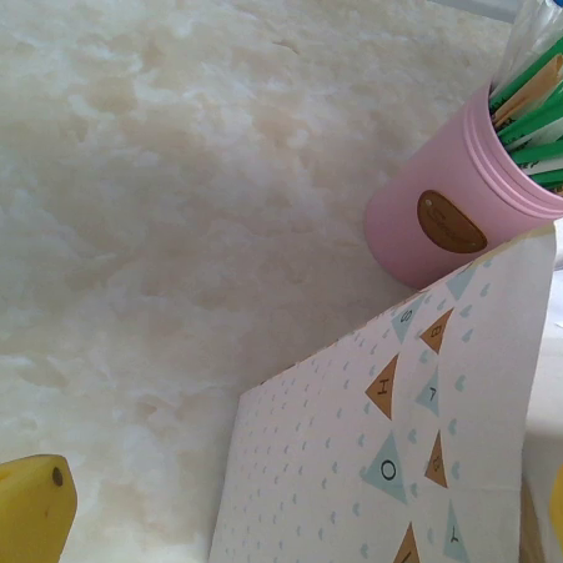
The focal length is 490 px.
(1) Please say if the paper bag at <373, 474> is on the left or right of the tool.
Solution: Right!
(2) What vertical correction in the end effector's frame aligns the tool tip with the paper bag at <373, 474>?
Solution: Shift 1.1 in down.
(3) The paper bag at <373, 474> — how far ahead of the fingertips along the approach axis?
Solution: It's 1.1 in.
